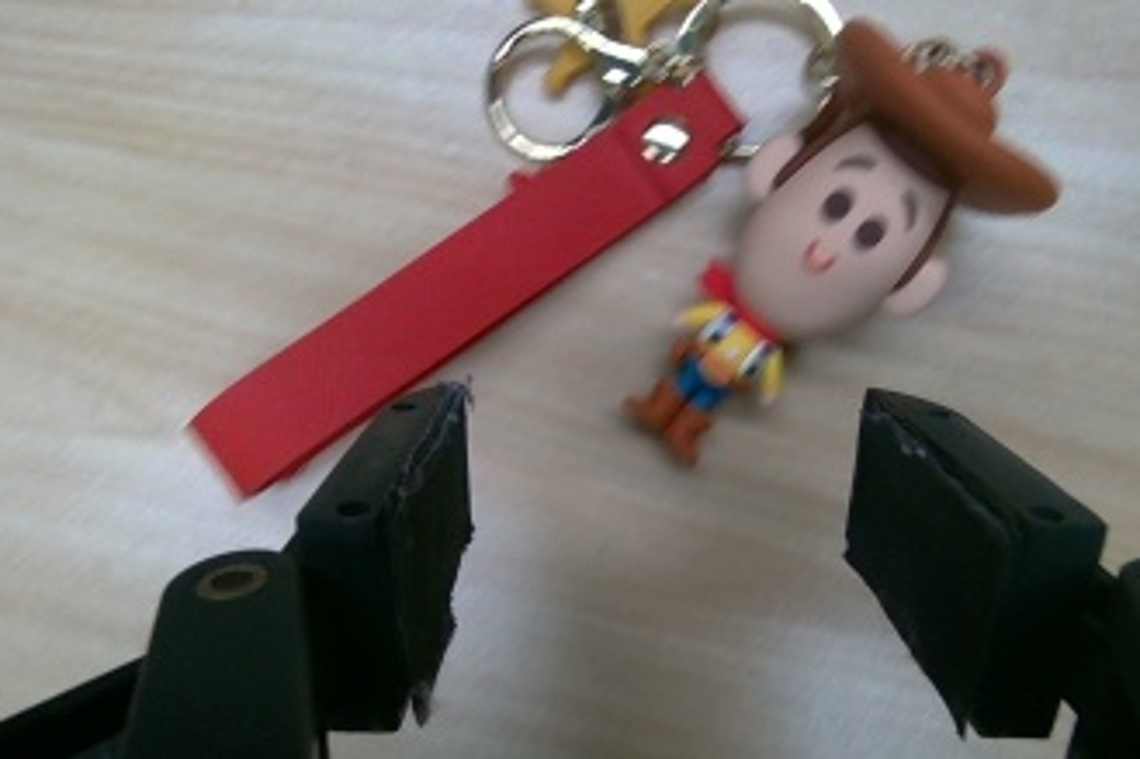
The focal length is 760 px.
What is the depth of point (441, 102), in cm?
13.6
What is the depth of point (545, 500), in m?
0.138
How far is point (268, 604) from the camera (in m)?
0.064
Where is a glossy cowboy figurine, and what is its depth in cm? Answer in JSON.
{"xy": [899, 157], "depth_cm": 10.8}
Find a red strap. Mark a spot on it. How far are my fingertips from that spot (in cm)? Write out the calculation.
Where the fingertips would meet: pixel (657, 459), depth ≈ 11.2 cm
Red strap: pixel (580, 202), depth ≈ 12.9 cm
Forward = object depth − fingertip depth = 12.9 − 11.2 = 1.7 cm
Right of the fingertips ≈ -1.2 cm
Down from the fingertips ≈ -4.3 cm
Straight-line distance = √(forward² + right² + down²) = √(1.7² + (-1.2)² + (-4.3)²) = 4.8 cm
